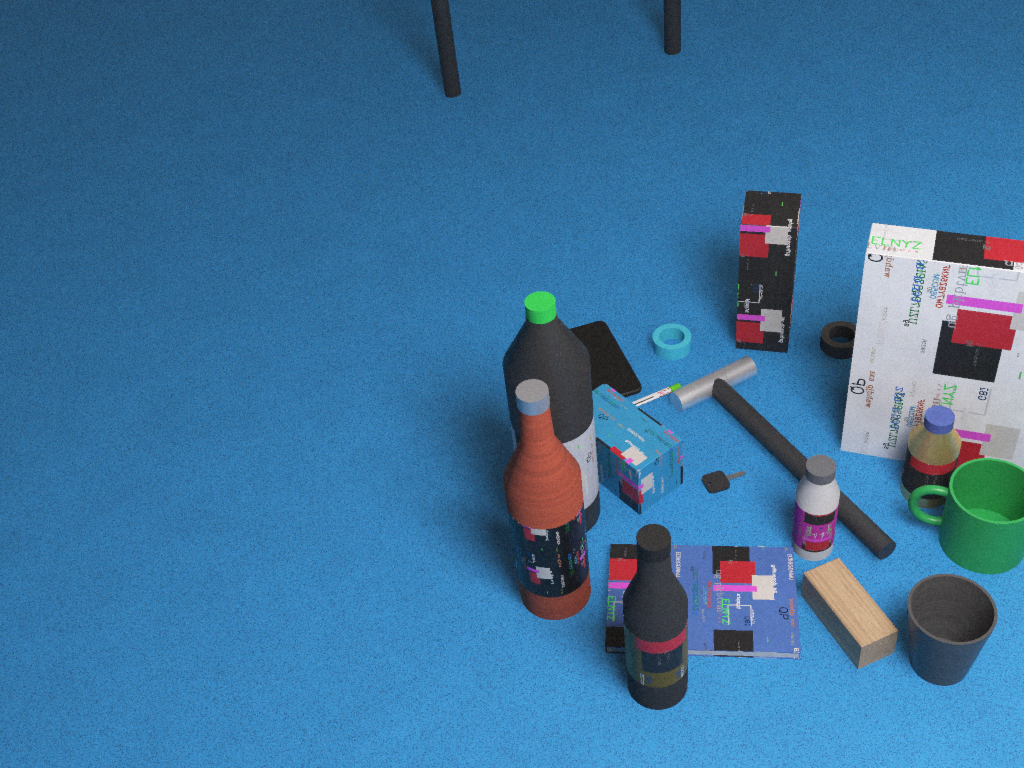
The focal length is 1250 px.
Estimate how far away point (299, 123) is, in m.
2.066
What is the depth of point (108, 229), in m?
1.900
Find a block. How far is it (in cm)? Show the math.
Pixel: (849, 613)
Opposite edges: (815, 568), (883, 657)
Apparent size = sqrt((883 - 815)**2 + (657 - 568)**2) = 112 px
Real size ~ 10.9 cm
Distance from the camera = focal length * real size / apparent size = 1250 * 10.9 / 112 = 121.7 cm
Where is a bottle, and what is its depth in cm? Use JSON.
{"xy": [931, 455], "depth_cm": 131.5}
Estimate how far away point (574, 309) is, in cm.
166.4
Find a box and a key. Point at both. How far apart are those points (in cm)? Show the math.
Box: pixel (767, 270), depth ~ 148.2 cm
Key: pixel (719, 481), depth ~ 142.1 cm
Difference in the image plane ~ 25.4 cm
Depth difference = 148.2 - 142.1 = 6.1 cm
Total distance = sqrt(difference in the image plane**2 + depth difference**2) = sqrt(25.4**2 + 6.1**2) = 26.1 cm
